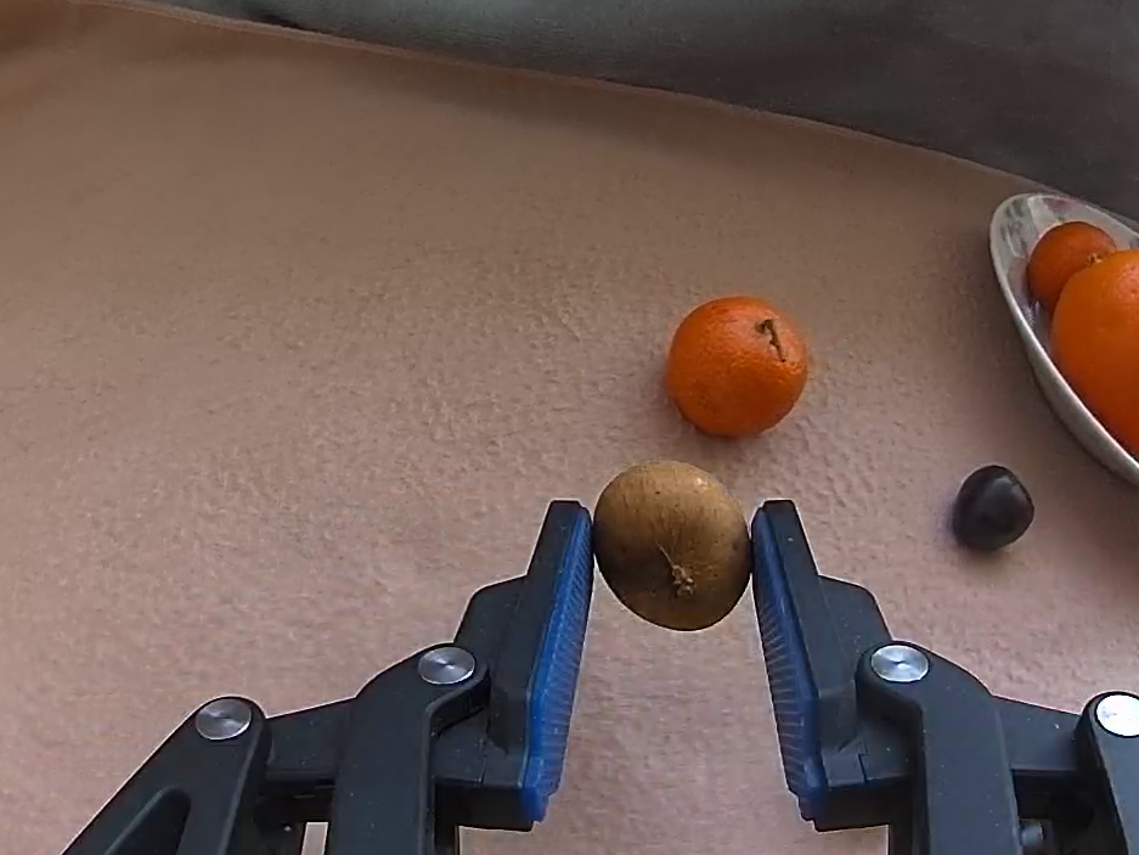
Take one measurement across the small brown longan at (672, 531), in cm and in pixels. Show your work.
True size ≈ 2.8 cm
Endpoints: (672, 461), (672, 630)
Size in pixels = 630 - 461 = 169 px
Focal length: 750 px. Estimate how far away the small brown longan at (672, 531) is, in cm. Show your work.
Distance = focal length * true size / size in pixels = 750 * 2.8 / 169 = 12.4 cm
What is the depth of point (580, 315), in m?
0.211
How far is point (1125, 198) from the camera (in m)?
0.365
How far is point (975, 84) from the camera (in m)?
0.288
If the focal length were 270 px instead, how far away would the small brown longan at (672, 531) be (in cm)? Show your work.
Distance = focal length * true size / size in pixels = 270 * 2.8 / 169 = 4.5 cm
